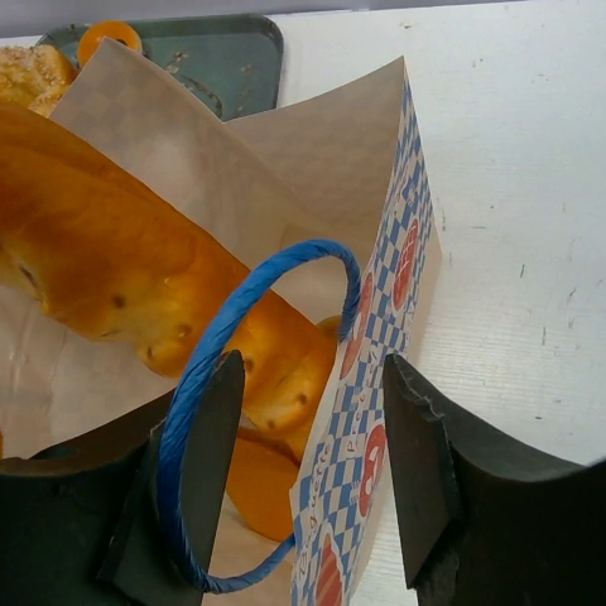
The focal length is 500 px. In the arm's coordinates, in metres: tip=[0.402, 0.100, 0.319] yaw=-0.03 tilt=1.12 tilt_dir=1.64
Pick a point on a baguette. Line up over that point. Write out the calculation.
Baguette: at (47, 220)
Spot straight below the gripper: (361, 388)
Error right in the image ≈ -0.101 m
Error up in the image ≈ 0.055 m
Image right, in the arm's axes = (cos(yaw), sin(yaw)) = (cos(-0.03), sin(-0.03)) = (1.000, -0.030)
Image up, in the arm's axes = (-sin(yaw), cos(yaw)) = (0.030, 1.000)
Move = error right × image right + error up × image up = -0.101 × (1.000, -0.030) + 0.055 × (0.030, 1.000) = (-0.099, 0.058) m
Target = tip + move = (0.402, 0.100) + (-0.099, 0.058) = (0.303, 0.158) m
Distance to move = √((-0.099)² + 0.058²) = 0.115 m
Lined up before moving (within 0.02 m)? 0.115 ≥ 0.02, so no
